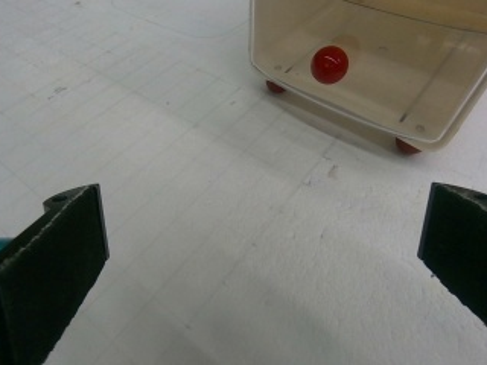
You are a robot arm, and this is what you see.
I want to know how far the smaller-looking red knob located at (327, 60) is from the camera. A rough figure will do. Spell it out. Fifteen centimetres.
